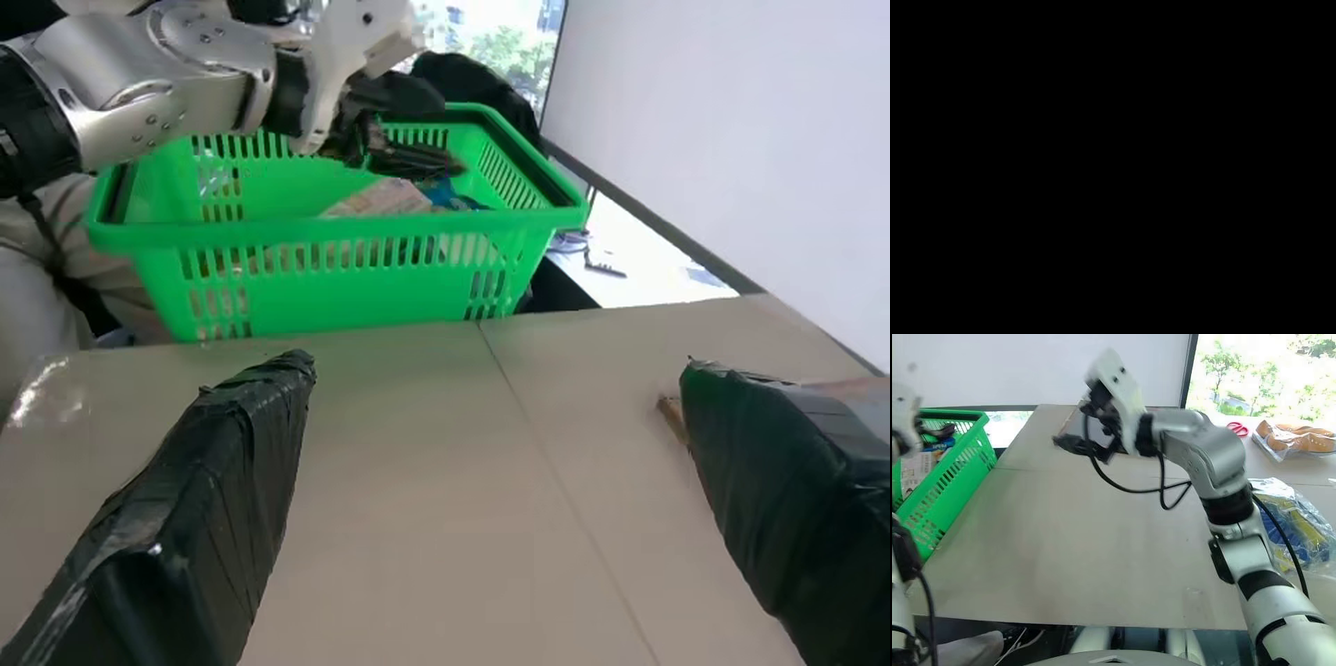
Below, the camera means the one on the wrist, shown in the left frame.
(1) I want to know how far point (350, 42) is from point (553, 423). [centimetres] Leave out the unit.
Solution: 29.6
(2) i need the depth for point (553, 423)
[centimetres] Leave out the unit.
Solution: 42.8
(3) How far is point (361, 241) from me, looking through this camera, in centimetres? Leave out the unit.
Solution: 45.3
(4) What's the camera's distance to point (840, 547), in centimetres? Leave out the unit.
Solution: 6.3
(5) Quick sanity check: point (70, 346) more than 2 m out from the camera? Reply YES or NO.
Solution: NO
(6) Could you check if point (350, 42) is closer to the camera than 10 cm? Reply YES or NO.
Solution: NO
